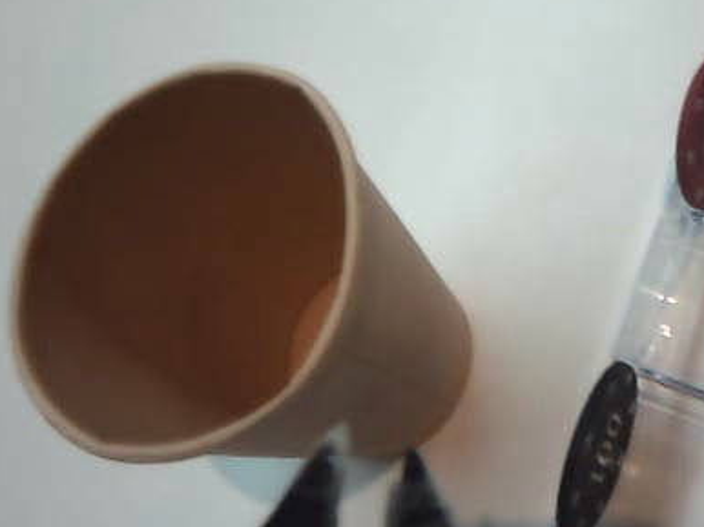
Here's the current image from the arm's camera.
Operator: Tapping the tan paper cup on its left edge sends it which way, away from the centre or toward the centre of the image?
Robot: toward the centre
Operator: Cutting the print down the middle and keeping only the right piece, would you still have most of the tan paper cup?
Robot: no
